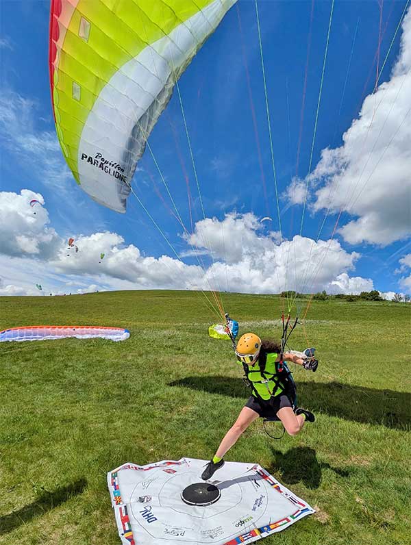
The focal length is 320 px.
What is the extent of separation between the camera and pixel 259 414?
448 centimetres

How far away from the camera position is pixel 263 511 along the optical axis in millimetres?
3816

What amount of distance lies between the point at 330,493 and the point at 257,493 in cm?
94

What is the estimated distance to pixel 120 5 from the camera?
18.2ft

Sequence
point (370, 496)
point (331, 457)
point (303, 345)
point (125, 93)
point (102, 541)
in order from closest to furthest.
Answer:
point (102, 541)
point (370, 496)
point (331, 457)
point (125, 93)
point (303, 345)

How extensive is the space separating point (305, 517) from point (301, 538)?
34 centimetres

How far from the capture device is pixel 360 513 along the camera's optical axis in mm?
3752

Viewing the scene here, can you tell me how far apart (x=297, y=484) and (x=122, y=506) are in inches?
90.9

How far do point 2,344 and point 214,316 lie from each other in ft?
81.9

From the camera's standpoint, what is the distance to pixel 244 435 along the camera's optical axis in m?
5.75

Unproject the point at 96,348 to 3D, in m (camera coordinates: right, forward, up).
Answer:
(-4.72, 13.88, -3.30)

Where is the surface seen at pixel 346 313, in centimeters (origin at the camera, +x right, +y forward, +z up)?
(1639, 3741, -482)

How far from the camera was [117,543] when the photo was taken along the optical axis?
335 cm

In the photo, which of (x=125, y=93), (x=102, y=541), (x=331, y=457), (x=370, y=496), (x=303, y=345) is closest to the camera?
(x=102, y=541)

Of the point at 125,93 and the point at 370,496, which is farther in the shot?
the point at 125,93

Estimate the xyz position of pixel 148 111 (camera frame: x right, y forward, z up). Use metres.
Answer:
(-1.24, 7.07, 3.53)

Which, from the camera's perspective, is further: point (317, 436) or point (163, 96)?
point (163, 96)

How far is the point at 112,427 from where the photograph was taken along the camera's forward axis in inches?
242

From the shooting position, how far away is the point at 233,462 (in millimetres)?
4848

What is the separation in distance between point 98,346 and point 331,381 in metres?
9.81

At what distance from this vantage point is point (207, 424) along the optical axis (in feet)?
20.5

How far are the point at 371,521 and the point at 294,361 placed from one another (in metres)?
1.89
